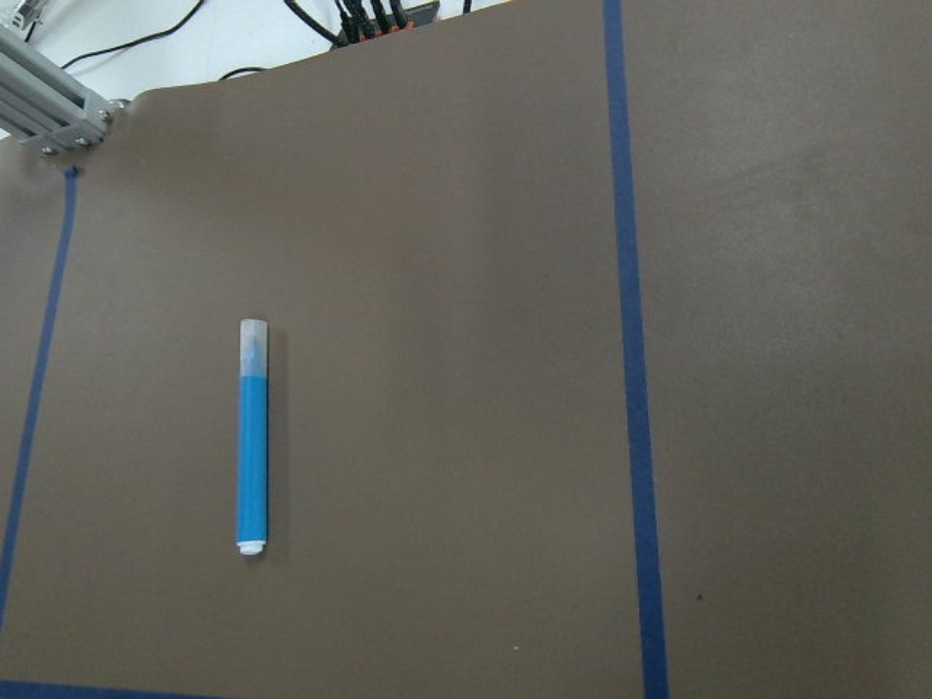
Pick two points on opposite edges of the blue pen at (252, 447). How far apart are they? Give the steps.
Real size ≈ 13.1 cm
Edges: (251, 555), (255, 321)
Apparent size = sqrt((255 - 251)^2 + (555 - 321)^2) = 234 px
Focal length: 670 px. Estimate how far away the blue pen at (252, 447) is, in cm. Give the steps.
Depth = focal length * real size / apparent size = 670 * 13.1 / 234 = 37.5 cm
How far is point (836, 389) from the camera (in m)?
0.287
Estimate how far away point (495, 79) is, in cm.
38.9
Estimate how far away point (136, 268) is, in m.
0.440
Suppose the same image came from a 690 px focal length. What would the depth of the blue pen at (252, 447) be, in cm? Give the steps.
Depth = focal length * real size / apparent size = 690 * 13.1 / 234 = 38.6 cm
